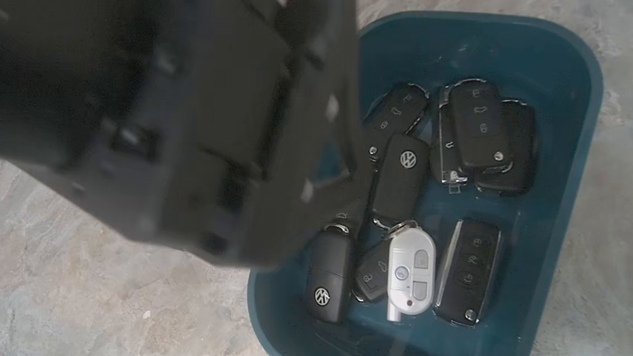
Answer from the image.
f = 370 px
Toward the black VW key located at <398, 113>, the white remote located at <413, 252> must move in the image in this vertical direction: up.
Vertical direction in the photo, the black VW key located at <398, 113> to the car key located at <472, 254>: down.
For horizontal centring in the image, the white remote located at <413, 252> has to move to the left.
